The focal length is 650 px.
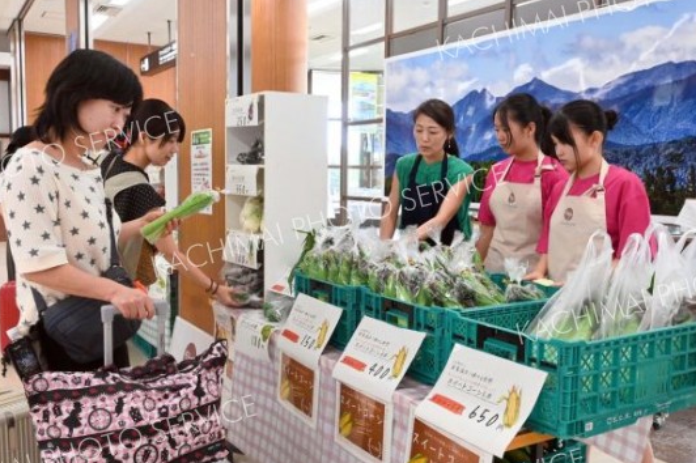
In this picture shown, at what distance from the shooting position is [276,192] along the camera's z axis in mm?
3043

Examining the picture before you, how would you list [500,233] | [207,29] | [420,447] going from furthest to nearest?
1. [207,29]
2. [500,233]
3. [420,447]

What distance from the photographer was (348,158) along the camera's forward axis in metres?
8.94

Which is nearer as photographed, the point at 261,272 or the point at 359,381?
the point at 359,381

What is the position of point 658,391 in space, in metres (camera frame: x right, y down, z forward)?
(0.71, 0.37, 1.50)

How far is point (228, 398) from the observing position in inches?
110

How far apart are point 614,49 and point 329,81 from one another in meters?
10.1

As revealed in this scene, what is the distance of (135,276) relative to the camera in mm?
2385

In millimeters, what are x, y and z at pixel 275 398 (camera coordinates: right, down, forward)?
(-263, 605, 2353)

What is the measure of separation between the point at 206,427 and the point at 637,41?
4.59 meters

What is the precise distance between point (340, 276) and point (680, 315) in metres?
0.96

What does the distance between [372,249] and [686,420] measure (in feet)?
8.07

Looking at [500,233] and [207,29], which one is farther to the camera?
[207,29]

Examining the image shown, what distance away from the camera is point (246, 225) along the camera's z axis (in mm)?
3180

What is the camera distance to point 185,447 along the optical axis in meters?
1.54

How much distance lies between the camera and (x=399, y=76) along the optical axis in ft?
24.9

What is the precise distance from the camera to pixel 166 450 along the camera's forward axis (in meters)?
1.50

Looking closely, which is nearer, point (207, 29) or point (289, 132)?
point (289, 132)

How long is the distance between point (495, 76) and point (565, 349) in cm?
539

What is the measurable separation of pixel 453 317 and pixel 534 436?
12.9 inches

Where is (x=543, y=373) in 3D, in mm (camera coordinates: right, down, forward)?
(396, 288, 1324)

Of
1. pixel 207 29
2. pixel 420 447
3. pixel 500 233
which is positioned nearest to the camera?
pixel 420 447

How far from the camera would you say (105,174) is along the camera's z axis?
2.39 metres
